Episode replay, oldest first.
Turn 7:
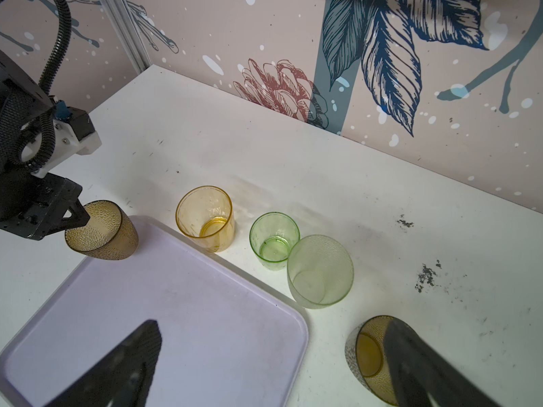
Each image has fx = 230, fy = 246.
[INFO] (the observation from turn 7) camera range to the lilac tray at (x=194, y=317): 353 mm
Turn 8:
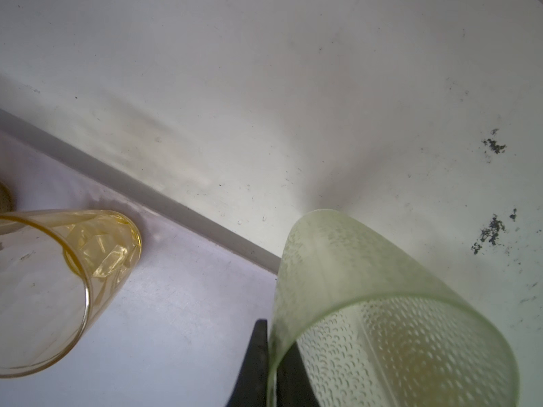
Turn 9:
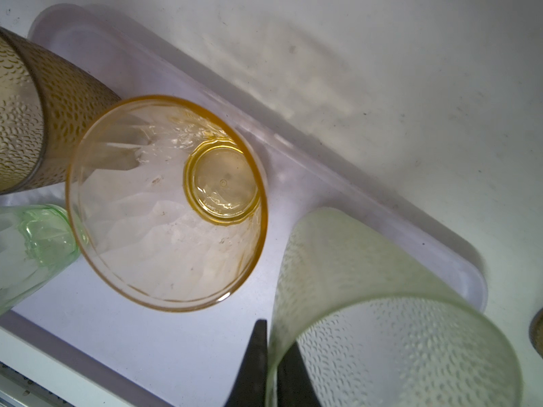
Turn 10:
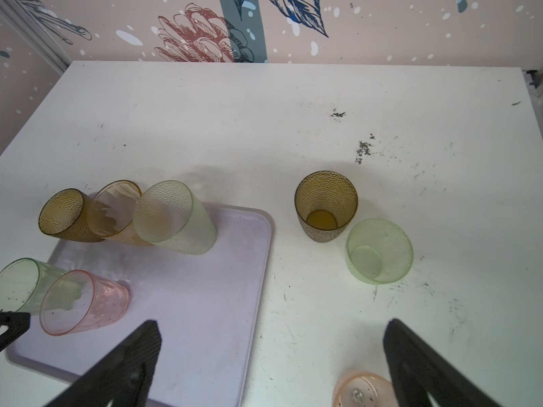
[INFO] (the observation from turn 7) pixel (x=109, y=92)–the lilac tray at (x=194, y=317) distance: 676 mm
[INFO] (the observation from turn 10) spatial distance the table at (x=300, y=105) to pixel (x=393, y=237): 312 mm
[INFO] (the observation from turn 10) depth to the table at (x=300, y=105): 477 mm
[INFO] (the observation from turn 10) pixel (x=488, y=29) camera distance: 410 mm
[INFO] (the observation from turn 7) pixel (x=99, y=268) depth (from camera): 392 mm
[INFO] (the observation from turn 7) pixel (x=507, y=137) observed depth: 384 mm
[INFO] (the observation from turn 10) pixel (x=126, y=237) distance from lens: 329 mm
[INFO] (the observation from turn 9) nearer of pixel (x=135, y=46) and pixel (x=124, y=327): pixel (x=135, y=46)
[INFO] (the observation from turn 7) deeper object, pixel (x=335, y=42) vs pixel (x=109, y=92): pixel (x=109, y=92)
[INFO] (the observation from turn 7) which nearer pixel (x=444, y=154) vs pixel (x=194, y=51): pixel (x=444, y=154)
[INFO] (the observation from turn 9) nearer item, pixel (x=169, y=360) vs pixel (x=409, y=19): pixel (x=409, y=19)
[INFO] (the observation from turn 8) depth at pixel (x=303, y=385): 63 mm
